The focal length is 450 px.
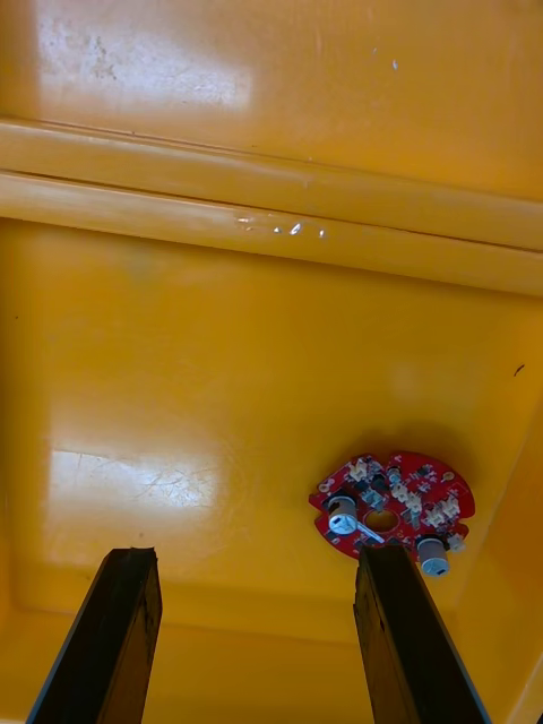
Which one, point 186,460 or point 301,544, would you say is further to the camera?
point 301,544

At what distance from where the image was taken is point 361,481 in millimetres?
250

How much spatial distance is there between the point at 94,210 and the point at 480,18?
0.584 ft

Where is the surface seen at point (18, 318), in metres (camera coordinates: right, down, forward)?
(-0.128, -0.017, 0.234)

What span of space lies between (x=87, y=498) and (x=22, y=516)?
48 mm

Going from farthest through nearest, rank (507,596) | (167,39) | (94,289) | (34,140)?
1. (507,596)
2. (94,289)
3. (167,39)
4. (34,140)

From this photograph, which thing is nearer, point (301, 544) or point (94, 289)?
point (94, 289)

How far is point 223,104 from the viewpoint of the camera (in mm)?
197

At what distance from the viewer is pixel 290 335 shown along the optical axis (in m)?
0.234

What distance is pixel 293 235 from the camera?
15.4cm

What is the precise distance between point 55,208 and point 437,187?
13.0 cm

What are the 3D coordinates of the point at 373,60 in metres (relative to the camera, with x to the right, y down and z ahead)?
(0.049, -0.126, 0.191)

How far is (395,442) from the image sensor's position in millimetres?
255

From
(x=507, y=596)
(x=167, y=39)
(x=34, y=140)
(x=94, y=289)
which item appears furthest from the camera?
(x=507, y=596)

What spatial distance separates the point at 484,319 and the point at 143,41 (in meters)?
0.208

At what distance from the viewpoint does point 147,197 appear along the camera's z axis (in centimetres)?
15.0

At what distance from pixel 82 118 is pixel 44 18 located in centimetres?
4.0

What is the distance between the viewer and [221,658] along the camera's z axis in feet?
0.979

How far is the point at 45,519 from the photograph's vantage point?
280 mm

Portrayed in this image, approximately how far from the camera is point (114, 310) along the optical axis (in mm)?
231

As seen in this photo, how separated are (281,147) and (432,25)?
7.9cm

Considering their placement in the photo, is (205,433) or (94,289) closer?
(94,289)

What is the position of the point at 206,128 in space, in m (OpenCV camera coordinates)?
(-0.025, -0.101, 0.201)
